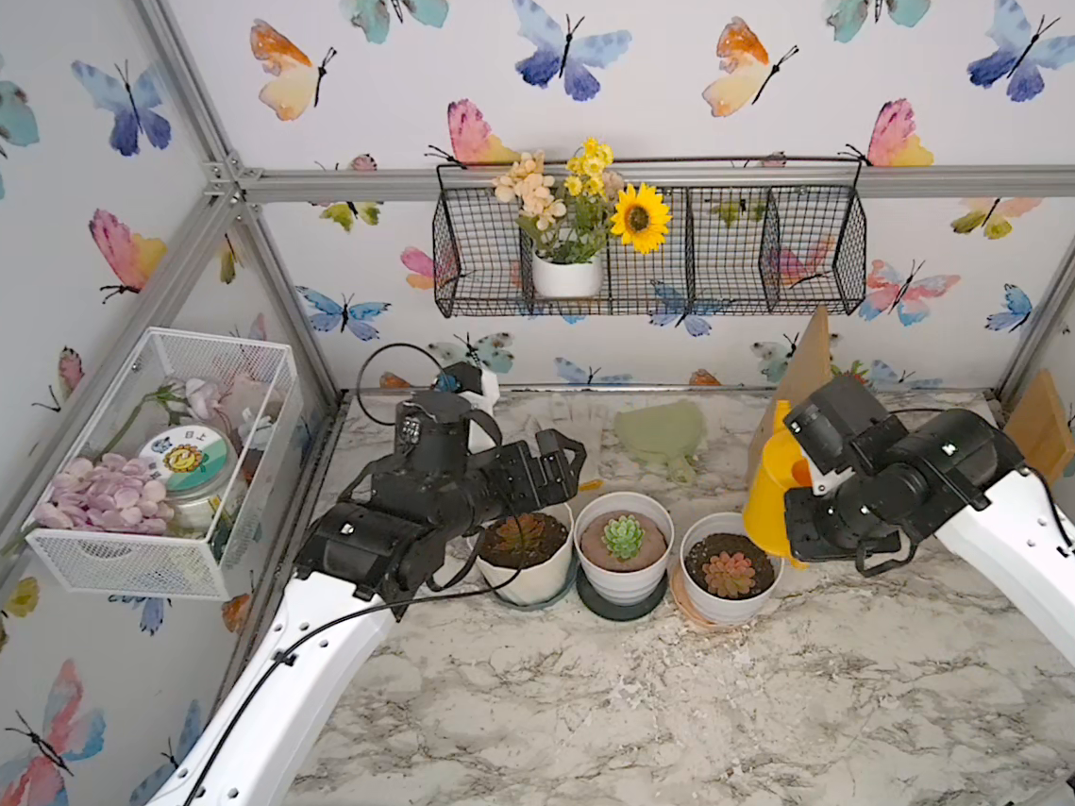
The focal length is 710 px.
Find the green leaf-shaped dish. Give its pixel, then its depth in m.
(672, 433), 1.189 m
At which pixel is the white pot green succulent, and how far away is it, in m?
(625, 539), 0.917 m
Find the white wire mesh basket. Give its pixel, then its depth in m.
(159, 496), 0.629 m
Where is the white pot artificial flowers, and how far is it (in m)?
(573, 215), 0.876 m
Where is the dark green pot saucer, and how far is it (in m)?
(614, 611), 0.956 m
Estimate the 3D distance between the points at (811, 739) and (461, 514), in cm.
54.0
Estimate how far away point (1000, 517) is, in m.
0.464
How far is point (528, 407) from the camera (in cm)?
123.0
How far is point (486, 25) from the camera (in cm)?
83.0
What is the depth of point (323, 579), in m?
0.478
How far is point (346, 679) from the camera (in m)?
0.474
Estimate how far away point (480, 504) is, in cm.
60.6
